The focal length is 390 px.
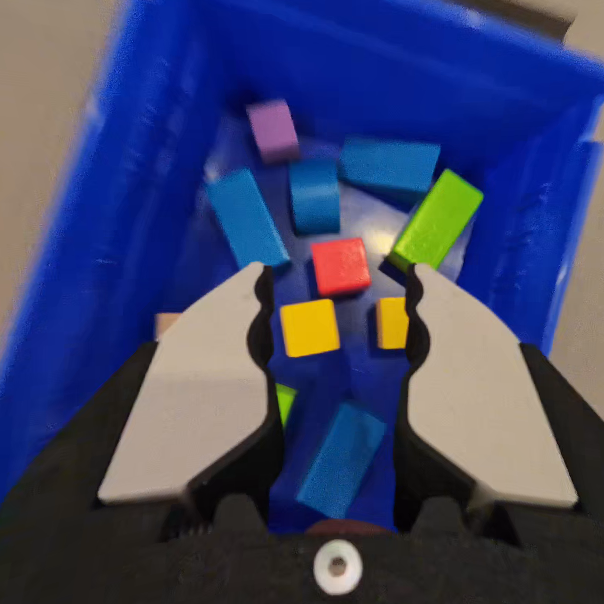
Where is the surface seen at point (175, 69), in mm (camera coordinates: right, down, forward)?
(-61, -115, 200)

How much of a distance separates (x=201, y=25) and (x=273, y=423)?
21.9cm

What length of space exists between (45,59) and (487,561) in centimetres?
35.9

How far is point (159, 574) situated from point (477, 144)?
25.6 cm

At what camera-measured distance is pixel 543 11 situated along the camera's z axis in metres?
0.262

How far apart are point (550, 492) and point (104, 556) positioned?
0.217 feet

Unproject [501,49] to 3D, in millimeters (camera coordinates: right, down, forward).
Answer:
(90, -113, 164)

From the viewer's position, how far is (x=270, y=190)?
26.7 cm

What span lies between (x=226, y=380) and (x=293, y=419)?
7.25 inches

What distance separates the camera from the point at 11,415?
17.4 cm

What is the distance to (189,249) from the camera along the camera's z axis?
0.264m

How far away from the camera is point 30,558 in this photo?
58 mm

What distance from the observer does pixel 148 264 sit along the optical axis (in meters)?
0.229

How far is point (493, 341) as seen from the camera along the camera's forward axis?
0.088 meters

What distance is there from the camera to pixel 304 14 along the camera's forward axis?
0.608 feet

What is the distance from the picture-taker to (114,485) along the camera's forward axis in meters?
0.066

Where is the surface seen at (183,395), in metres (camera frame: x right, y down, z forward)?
(-0.023, 0.018, 0.081)
